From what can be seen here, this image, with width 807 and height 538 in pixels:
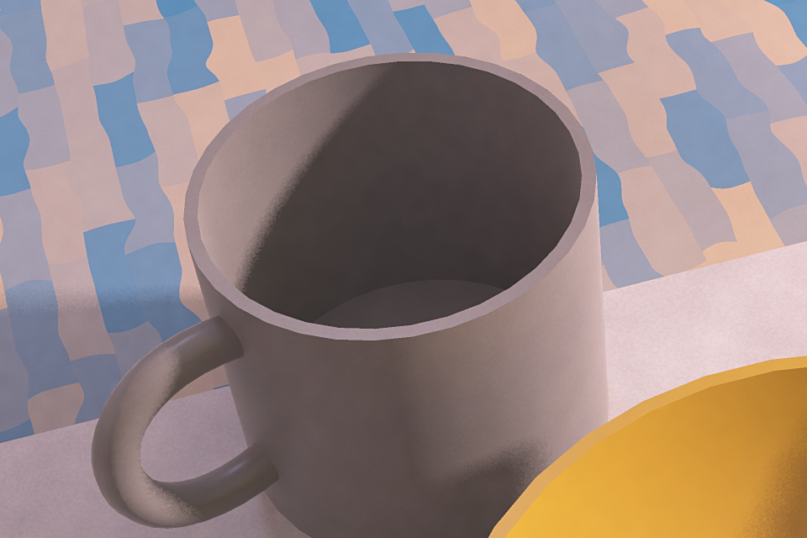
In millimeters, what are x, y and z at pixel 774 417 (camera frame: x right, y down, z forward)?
(76, 30, 354)

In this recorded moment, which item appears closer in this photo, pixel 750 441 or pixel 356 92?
pixel 750 441

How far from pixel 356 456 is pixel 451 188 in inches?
3.29

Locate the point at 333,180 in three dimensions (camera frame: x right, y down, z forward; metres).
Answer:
(-0.017, -0.021, 0.412)

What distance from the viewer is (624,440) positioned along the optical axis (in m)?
0.344

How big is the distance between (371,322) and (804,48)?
0.510 feet

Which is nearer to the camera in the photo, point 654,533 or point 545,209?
point 654,533

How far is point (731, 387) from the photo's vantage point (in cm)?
34.8

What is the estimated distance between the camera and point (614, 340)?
42.6 centimetres

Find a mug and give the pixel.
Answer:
(380, 245)

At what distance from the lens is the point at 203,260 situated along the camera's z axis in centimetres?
35.4

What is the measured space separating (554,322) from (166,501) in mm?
91

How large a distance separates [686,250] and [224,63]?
15.8 cm

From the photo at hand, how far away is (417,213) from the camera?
1.395 feet

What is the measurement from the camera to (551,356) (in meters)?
0.356

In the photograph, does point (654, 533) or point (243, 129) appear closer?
point (654, 533)

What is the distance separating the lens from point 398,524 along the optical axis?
37.7cm

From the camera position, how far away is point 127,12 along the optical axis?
54.4 centimetres
